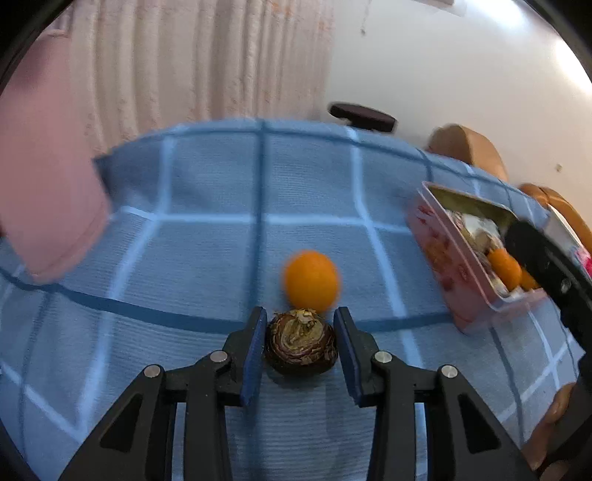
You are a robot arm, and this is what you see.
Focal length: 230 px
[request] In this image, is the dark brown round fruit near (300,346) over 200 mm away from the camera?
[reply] nope
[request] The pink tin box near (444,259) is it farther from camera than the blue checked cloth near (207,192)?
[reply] nope
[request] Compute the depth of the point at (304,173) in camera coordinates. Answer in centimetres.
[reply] approximately 22.3 cm
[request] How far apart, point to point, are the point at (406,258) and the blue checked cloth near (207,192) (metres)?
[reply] approximately 0.198 m
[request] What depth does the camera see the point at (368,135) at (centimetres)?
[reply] approximately 24.0 cm
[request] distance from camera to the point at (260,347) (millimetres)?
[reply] approximately 98 mm
